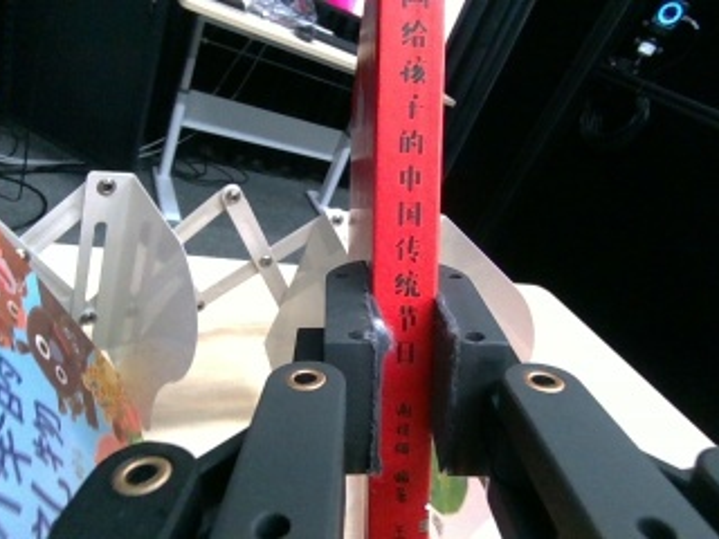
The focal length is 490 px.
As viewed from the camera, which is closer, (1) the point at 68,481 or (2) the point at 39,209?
(1) the point at 68,481

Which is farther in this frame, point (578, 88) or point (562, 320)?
point (578, 88)

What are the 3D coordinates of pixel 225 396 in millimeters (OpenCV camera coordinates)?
(-102, 97, 369)

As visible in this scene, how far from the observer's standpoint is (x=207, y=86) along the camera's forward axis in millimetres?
2068

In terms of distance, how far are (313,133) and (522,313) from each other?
205.8cm

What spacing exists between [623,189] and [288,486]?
1.740 metres

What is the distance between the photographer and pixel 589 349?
0.704 metres

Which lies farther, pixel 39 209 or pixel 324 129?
pixel 324 129

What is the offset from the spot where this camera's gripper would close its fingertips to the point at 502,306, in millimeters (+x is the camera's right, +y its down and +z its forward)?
(86, 18, 211)

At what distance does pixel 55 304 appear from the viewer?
0.259 meters

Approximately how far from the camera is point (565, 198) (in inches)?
67.76

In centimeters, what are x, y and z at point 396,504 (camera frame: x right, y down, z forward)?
(0.7, 4.5, 9.4)

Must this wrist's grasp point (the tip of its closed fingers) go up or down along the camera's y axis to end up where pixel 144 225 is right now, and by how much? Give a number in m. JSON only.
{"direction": "up", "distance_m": 0.030}

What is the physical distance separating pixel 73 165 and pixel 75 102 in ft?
0.745

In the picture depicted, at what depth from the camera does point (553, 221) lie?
1.749 metres

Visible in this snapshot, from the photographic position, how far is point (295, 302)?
343mm

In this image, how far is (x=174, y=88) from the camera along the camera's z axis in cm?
196.7

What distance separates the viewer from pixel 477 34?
2.420 meters

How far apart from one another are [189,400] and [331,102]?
2.149 meters

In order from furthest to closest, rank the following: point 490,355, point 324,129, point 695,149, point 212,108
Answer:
point 324,129, point 212,108, point 695,149, point 490,355

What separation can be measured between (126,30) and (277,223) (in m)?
0.885

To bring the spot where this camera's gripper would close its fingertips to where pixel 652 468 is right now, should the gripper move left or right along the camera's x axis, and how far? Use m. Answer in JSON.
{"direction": "right", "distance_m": 0.025}

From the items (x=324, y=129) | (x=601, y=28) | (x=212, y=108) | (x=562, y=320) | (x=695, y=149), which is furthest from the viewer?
(x=324, y=129)

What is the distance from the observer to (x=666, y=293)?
4.560 feet

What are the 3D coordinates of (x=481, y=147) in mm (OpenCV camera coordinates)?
(438, -440, 1753)

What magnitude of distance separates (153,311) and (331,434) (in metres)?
0.239

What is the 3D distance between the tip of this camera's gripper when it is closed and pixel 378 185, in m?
0.033
